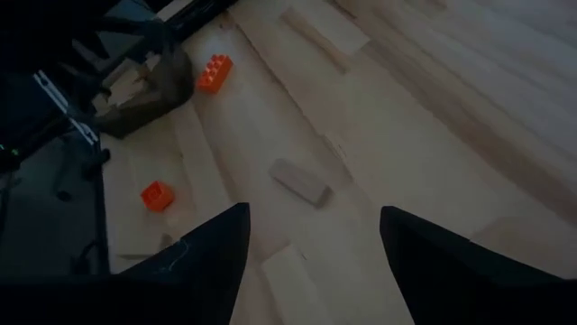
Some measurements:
(1) Looking down the gripper's axis, how far ahead of the tips is the wooden block at pixel (299,181) (centimeters)? Leave out the unit.
Solution: 20.5
(2) By how much, and which way, is the wooden block at pixel (299,181) off to the side of the gripper (centimeters)?
Solution: 0.1 left
